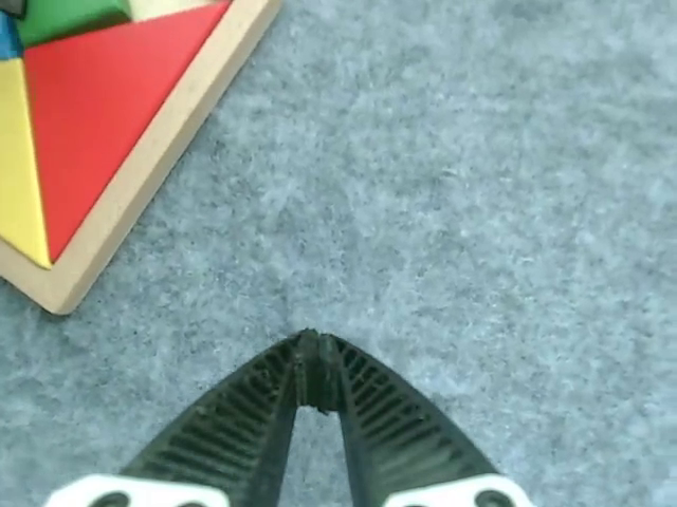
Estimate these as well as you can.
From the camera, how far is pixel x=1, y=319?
6.0 in

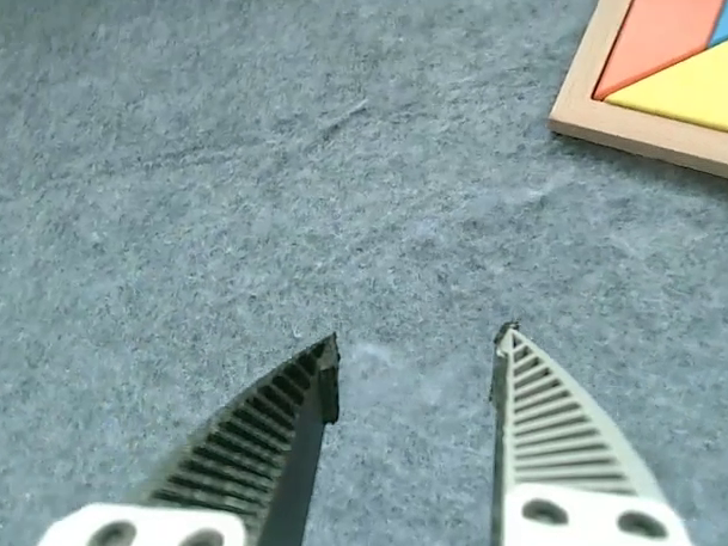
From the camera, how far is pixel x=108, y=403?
8.3 in

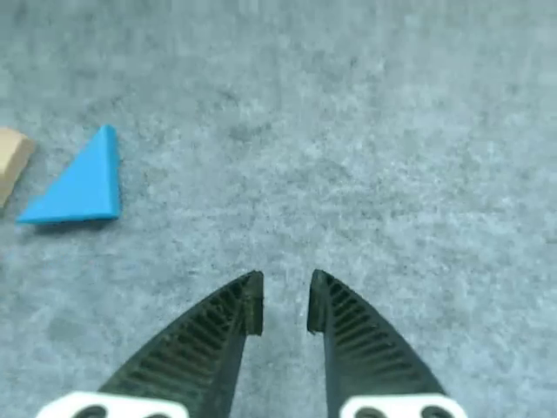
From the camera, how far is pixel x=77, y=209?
5.3 in

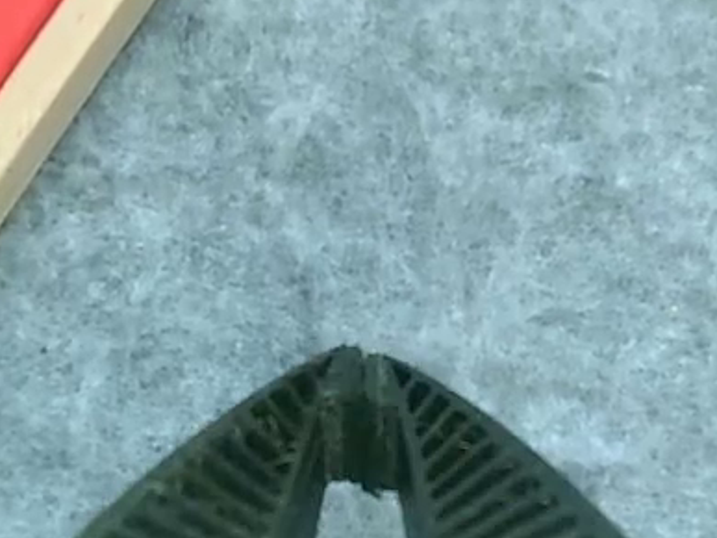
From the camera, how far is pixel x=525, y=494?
3.8 in

